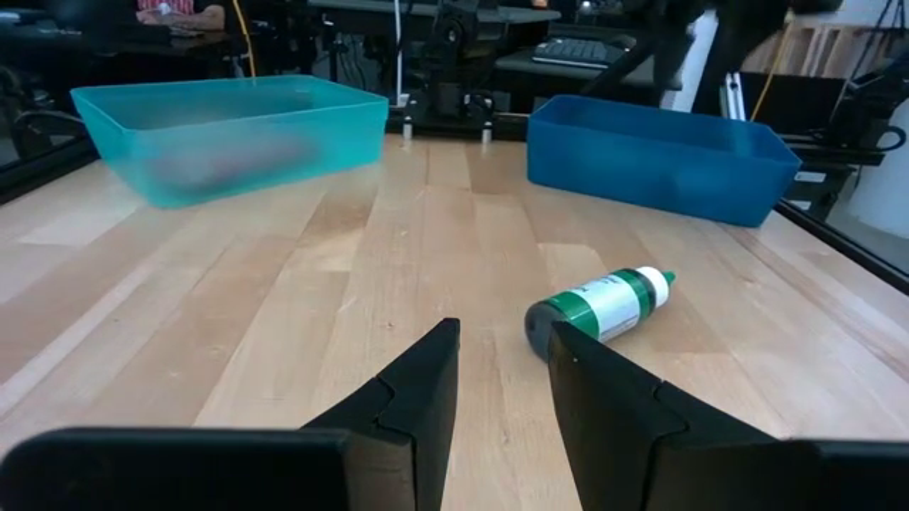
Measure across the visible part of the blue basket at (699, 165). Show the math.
True size ≈ 24.6 cm
Edge pixels: (529, 130), (789, 182)
Size in pixels = √((789 − 529)² + (182 − 130)²) = 265 px
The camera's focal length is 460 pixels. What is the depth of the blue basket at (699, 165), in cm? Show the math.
Depth = focal length × true size / size in pixels = 460 × 24.6 / 265 = 42.7 cm
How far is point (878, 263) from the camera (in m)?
0.40
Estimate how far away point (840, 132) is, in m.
0.69
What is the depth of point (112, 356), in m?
0.23
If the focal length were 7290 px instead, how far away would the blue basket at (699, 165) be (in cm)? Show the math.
Depth = focal length × true size / size in pixels = 7290 × 24.6 / 265 = 676.7 cm
